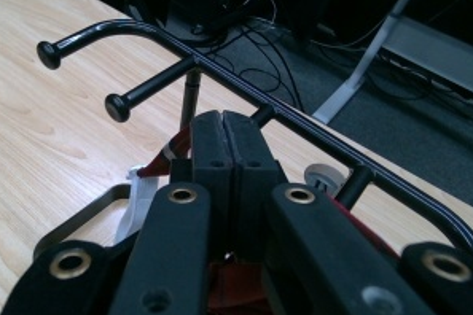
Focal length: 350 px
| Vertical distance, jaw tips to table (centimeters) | 20.2 |
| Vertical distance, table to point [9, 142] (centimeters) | 0.0 |
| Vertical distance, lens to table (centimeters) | 28.6 |
